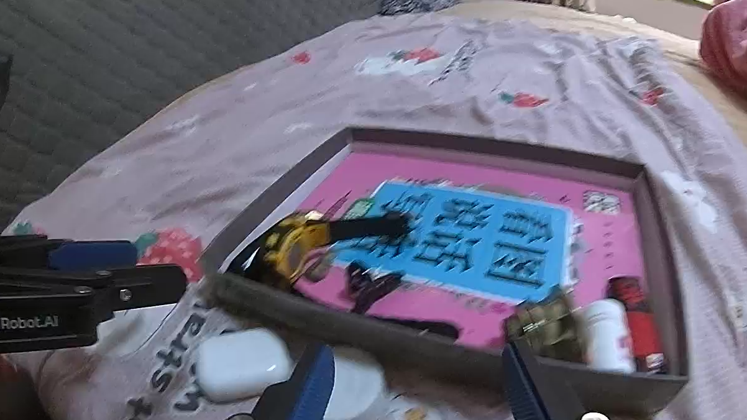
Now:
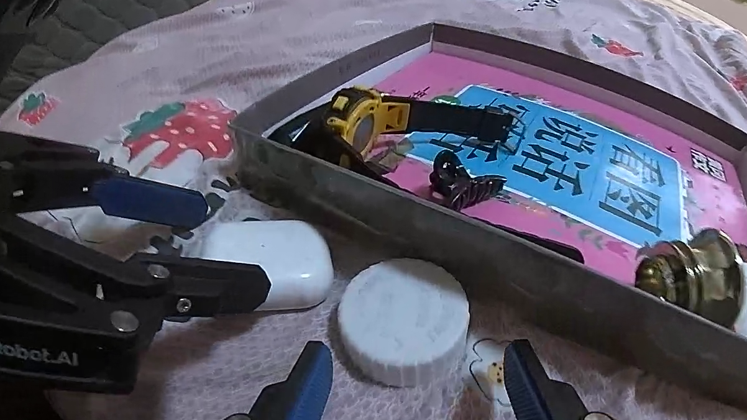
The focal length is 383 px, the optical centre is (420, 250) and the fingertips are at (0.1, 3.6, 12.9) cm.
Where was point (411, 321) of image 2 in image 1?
[342, 389]
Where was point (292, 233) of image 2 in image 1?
[257, 338]
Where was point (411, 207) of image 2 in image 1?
[330, 316]
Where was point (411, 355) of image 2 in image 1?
[344, 414]
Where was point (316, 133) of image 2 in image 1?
[260, 264]
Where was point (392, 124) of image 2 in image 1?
[317, 242]
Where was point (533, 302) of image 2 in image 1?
[432, 365]
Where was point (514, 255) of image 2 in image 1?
[406, 340]
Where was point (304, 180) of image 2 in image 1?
[258, 300]
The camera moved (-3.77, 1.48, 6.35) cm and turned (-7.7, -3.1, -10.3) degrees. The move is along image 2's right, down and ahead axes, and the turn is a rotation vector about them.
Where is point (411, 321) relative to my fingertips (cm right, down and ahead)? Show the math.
In image 1: (342, 389)
Lens distortion: too large to triangulate
Estimated depth: about 13.7 cm
Right of the camera = (x - centre x) * depth / focal length = (411 - 420) * 13.7 / 383 = -0.3 cm
Down from the camera = (y - centre y) * depth / focal length = (321 - 250) * 13.7 / 383 = 2.5 cm
From the fingertips = (right, down, depth) - fingertips = (-0.3, 2.5, 13.7) - (0.1, 3.6, 12.9) = (-0.4, -1.1, 0.8) cm
Would the fingertips close on that exact spot? maybe
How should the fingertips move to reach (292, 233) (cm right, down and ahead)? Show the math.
In image 1: (257, 338)
Lens distortion: too large to triangulate
Estimated depth: about 16.1 cm
Right of the camera: about -5.6 cm
Down from the camera: about -0.8 cm
From the fingertips = (right, down, depth) - fingertips = (-5.6, -0.8, 16.1) - (0.1, 3.6, 12.9) = (-5.7, -4.4, 3.2) cm
Would the fingertips close on that exact spot? no
